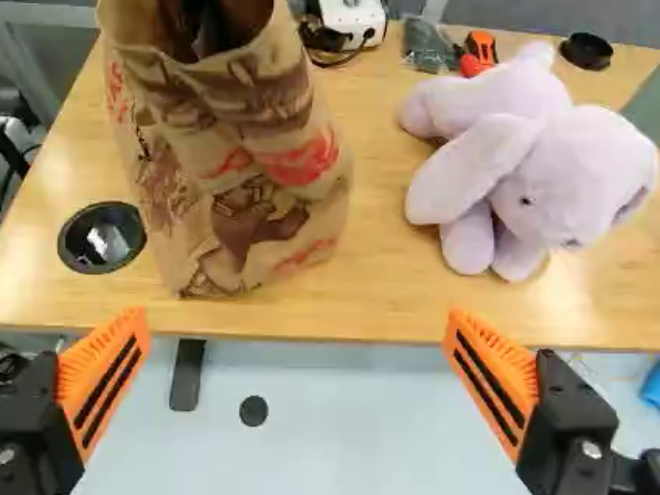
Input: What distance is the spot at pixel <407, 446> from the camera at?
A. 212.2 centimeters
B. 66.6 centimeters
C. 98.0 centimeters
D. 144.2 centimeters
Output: C
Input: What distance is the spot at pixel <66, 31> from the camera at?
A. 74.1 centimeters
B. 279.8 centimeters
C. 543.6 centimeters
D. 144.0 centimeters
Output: A
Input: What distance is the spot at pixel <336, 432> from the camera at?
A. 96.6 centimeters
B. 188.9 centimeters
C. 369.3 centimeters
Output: A
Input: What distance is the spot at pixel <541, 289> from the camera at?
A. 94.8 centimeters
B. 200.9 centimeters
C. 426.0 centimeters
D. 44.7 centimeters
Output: D
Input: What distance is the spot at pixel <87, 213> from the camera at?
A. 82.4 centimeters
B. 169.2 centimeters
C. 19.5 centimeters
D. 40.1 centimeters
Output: D
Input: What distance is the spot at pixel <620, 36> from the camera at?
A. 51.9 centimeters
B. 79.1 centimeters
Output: B
